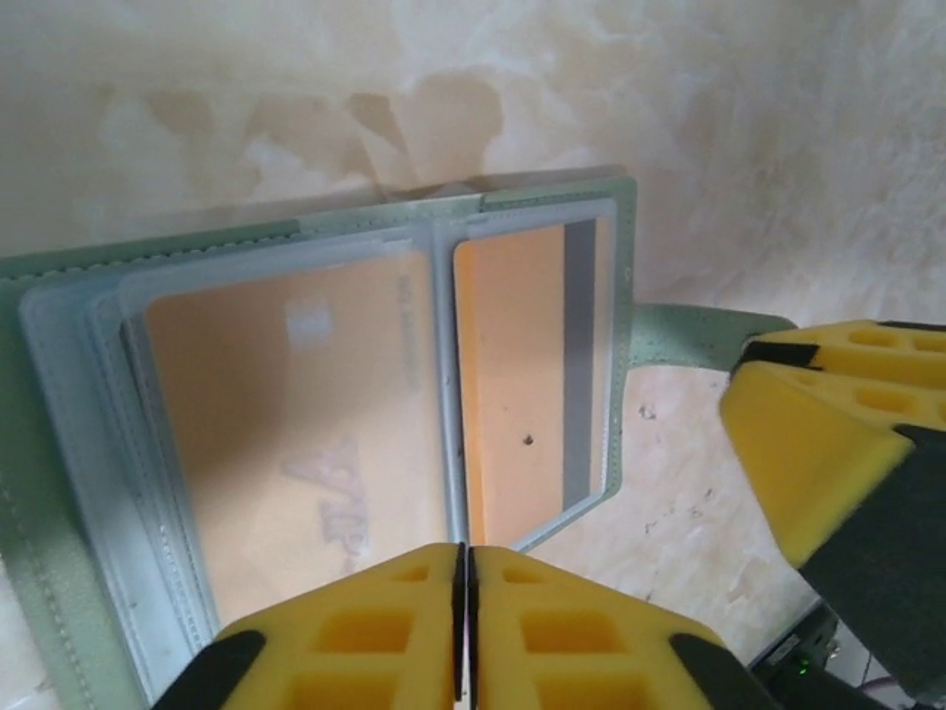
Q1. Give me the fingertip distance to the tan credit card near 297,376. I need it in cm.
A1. About 5.0 centimetres from the tan credit card near 297,376.

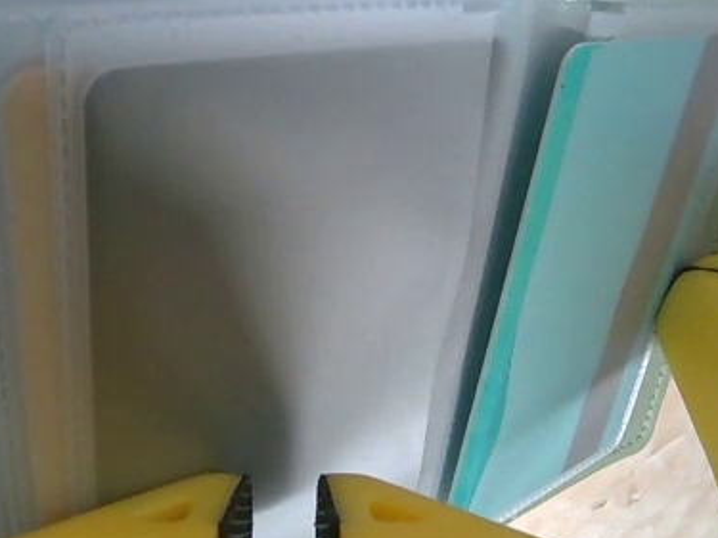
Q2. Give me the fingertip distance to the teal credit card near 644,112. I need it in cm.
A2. About 7.9 centimetres from the teal credit card.

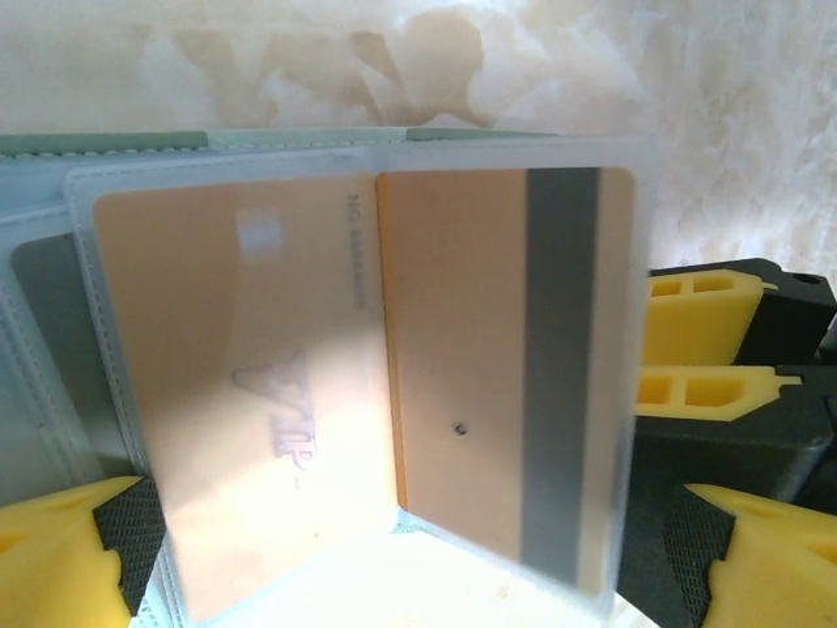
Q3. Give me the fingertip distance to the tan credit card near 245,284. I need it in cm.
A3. About 5.1 centimetres from the tan credit card near 245,284.

